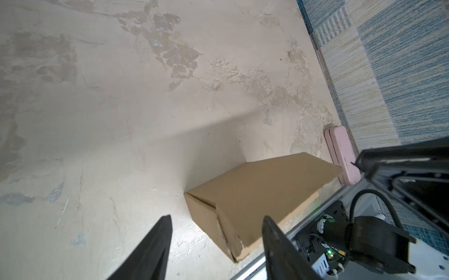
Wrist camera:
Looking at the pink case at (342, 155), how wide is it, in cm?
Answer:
7.1 centimetres.
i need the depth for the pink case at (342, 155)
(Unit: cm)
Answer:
45.7 centimetres.
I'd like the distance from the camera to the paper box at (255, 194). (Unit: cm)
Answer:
19.1 centimetres.
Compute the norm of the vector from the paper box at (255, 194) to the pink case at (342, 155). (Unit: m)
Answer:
0.418 metres.
